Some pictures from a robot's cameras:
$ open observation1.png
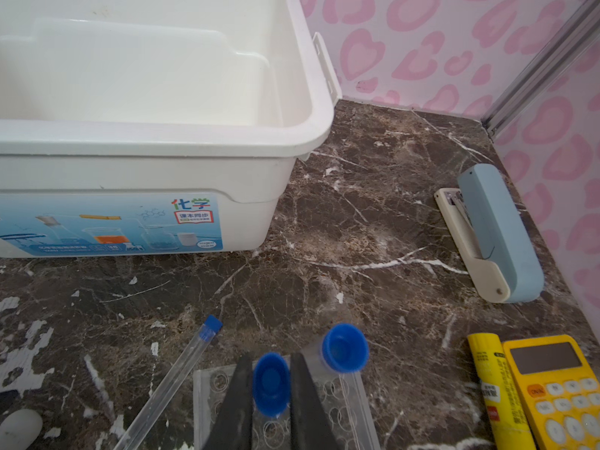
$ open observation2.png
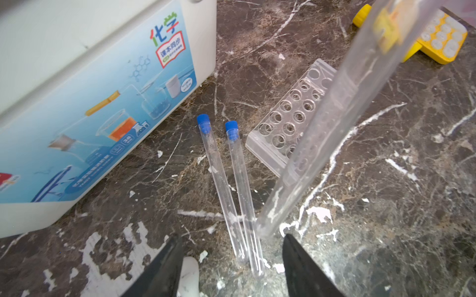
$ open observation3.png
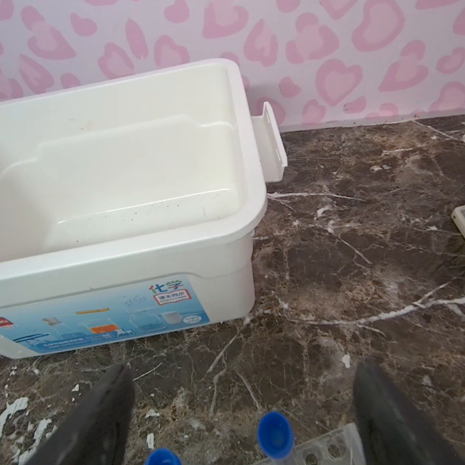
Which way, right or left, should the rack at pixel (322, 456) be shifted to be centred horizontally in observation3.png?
left

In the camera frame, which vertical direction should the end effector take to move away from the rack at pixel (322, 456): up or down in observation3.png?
up

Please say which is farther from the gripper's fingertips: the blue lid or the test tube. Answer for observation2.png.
the blue lid

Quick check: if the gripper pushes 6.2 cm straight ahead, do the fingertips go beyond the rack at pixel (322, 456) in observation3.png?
nope

